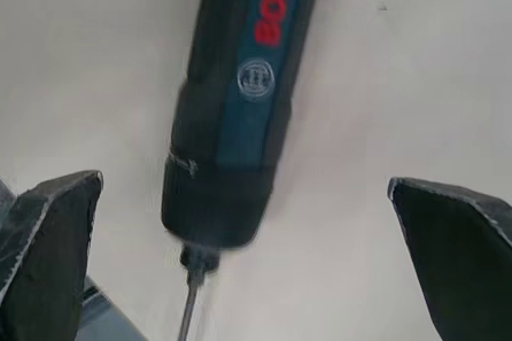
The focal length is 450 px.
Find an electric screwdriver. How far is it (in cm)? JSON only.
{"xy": [254, 82], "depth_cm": 13.4}
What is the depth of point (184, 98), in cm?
14.8
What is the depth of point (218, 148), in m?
0.141
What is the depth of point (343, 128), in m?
0.166
